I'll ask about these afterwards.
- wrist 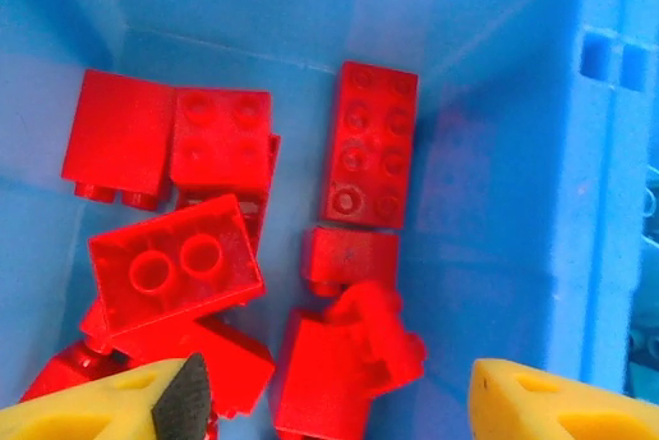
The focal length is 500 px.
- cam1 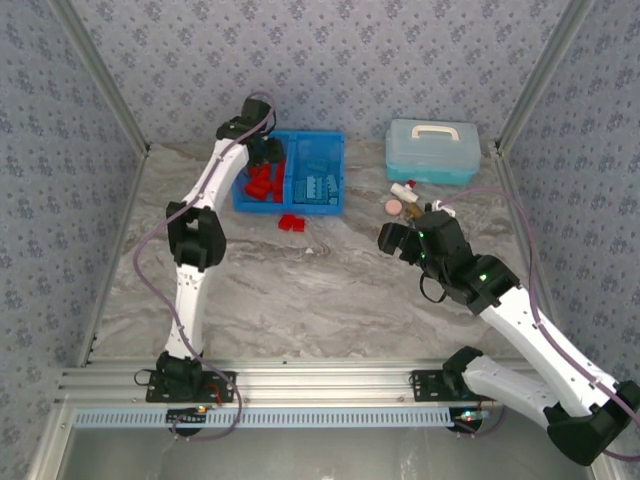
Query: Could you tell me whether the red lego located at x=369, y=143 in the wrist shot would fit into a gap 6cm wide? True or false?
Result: True
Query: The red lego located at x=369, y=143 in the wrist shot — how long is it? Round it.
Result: Approximately 6cm
